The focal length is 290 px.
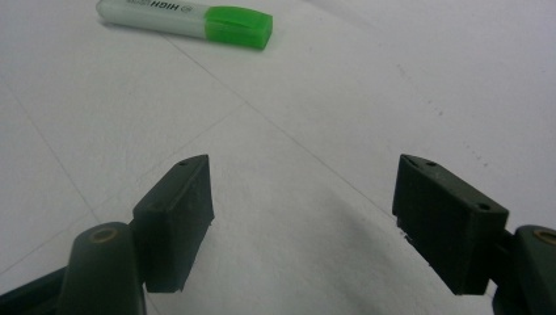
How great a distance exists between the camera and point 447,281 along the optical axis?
0.244 feet

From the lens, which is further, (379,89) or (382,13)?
(382,13)

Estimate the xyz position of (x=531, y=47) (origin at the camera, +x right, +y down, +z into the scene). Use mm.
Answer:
(171, -74, 191)

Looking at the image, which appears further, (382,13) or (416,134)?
(382,13)

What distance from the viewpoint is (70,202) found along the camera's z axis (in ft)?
0.43

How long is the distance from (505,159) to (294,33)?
5.73 inches

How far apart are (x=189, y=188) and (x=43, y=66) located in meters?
0.17

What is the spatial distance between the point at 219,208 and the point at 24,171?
100mm

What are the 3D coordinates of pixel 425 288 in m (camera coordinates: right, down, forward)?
(0.059, 0.052, 0.113)

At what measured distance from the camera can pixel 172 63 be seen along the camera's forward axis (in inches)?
7.08

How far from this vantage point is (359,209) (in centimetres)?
13.0

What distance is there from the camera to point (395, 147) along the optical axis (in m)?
0.15

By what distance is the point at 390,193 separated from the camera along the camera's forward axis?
134 mm

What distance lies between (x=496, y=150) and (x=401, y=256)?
82mm

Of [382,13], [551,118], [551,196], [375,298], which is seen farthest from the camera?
[382,13]

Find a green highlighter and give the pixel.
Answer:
(186, 19)

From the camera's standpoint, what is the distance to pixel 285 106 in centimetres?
16.1

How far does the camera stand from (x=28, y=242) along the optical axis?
12.1cm
